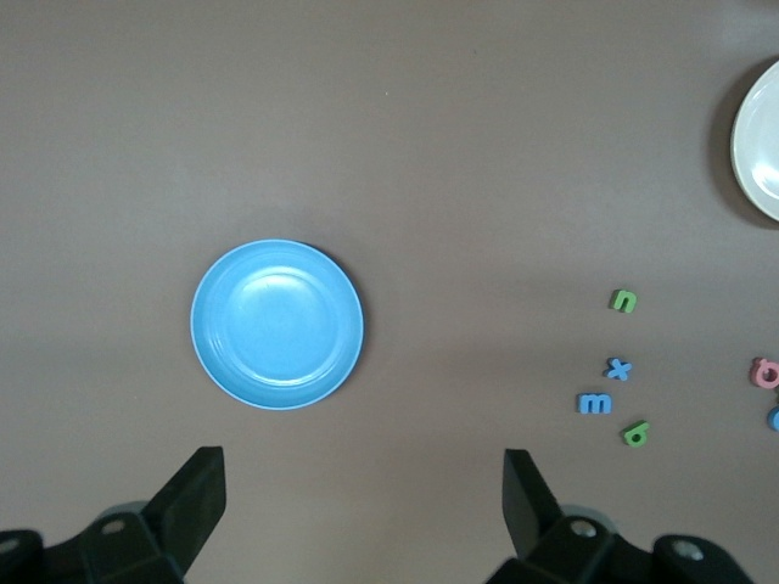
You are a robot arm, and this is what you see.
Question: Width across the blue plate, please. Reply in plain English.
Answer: The true width of the blue plate is 199mm.

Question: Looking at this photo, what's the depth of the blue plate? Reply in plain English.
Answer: Measured from the camera, the blue plate is 561mm away.

